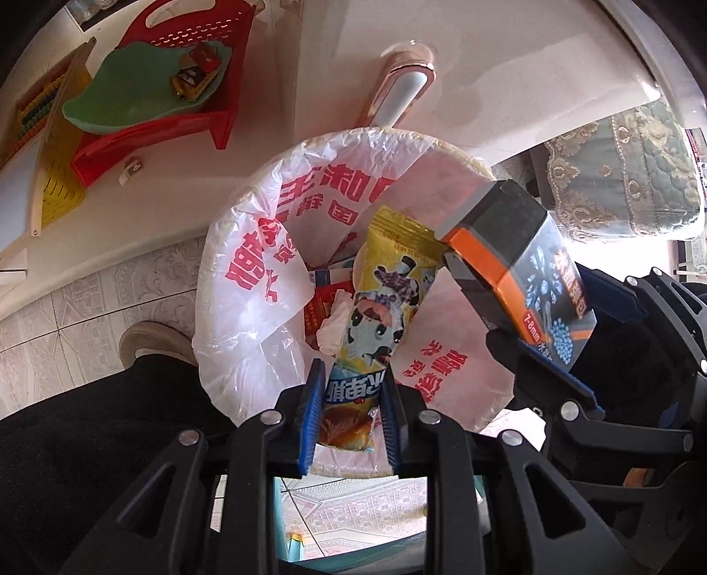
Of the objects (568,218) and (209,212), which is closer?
(209,212)

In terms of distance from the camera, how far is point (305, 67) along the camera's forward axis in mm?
100

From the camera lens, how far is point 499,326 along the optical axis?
0.318ft

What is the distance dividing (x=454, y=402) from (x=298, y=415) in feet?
0.61

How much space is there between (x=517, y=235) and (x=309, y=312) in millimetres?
252

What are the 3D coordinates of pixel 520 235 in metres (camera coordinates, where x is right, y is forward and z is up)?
(0.066, 0.089, 0.024)

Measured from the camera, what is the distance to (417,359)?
301 mm

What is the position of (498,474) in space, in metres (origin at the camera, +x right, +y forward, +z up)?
(0.041, 0.055, -0.049)

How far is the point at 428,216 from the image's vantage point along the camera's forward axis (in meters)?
0.24

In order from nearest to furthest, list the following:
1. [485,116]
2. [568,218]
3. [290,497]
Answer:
[485,116], [568,218], [290,497]

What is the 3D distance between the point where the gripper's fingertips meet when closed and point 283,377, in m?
0.09

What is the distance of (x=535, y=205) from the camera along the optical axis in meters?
0.09

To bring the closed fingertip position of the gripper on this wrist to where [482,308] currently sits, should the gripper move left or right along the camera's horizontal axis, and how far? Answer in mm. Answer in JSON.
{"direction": "right", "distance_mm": 54}

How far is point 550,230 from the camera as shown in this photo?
0.09m

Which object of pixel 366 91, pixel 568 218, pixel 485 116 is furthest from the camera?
pixel 568 218

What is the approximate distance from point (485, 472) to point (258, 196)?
0.524ft

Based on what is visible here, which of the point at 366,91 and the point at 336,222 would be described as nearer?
the point at 366,91

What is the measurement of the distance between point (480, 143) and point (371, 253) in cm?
21.8

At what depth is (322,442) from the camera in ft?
0.34

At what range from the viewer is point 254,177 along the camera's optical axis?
13.5 centimetres

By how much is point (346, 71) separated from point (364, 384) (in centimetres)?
14.9

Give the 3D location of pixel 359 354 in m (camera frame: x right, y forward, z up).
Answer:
(0.004, 0.103, -0.022)

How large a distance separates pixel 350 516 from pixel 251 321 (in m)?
0.53

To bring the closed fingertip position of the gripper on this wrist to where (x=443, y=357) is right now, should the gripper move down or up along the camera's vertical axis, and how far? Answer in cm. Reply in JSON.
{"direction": "down", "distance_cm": 2.9}

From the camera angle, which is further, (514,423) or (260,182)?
(514,423)

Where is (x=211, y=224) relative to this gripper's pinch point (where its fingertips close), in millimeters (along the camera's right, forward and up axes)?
(-77, 4, 75)

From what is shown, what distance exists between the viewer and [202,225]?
0.876 feet
